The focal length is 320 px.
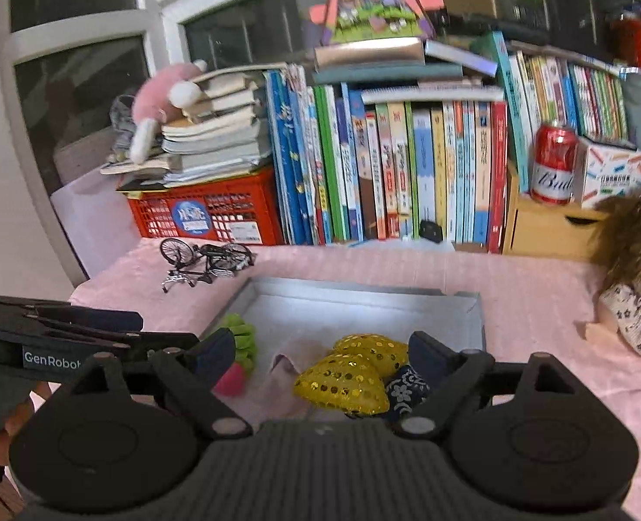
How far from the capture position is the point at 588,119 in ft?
1.075

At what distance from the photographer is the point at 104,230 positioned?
580 millimetres

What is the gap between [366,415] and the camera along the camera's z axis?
0.225m

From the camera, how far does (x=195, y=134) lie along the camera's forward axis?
1.549 ft

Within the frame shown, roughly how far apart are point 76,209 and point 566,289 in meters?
0.858

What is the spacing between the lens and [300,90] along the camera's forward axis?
1.360ft

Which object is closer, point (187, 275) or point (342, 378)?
point (342, 378)

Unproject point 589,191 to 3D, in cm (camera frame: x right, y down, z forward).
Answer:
(38.3, -9.7, 33.4)

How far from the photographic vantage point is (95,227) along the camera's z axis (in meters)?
0.561

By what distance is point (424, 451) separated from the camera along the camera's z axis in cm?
4.8

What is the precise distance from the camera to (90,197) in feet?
1.783

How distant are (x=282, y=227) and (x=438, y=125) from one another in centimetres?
30.5

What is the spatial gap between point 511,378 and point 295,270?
1.390 ft

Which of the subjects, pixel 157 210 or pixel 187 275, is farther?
pixel 157 210

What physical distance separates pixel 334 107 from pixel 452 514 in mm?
475

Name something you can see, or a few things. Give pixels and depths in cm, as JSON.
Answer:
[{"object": "blue floral pouch", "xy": [407, 391], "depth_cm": 24.8}]

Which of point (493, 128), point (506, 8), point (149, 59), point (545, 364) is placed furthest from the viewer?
point (149, 59)

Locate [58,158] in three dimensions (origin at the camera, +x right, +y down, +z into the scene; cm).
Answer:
(-52.7, -20.0, 46.5)
